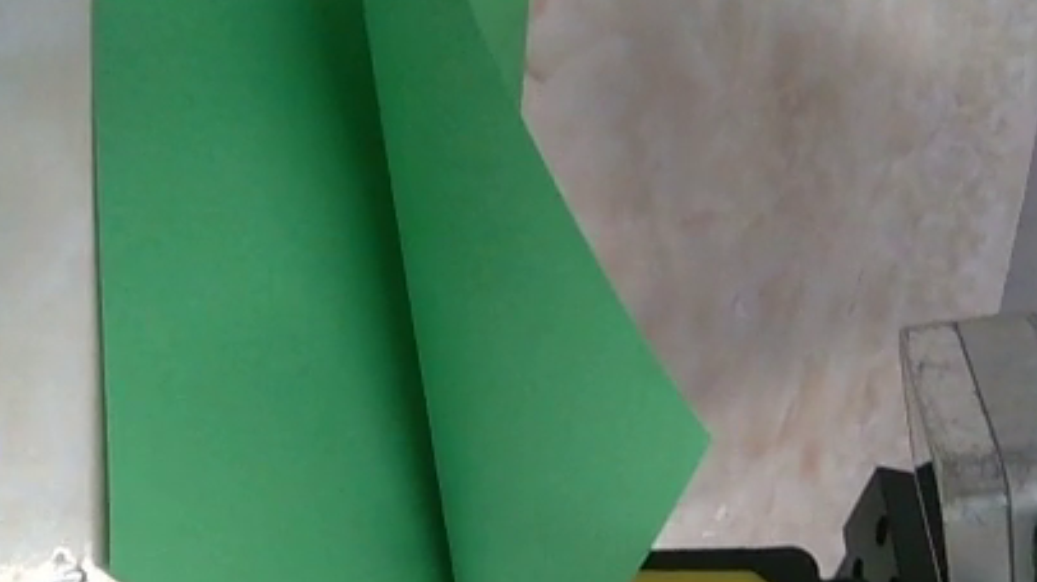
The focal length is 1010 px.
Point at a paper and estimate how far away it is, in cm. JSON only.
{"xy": [397, 419], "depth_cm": 19.9}
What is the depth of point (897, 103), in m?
0.412
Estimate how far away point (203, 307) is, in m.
0.157
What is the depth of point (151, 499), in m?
0.156
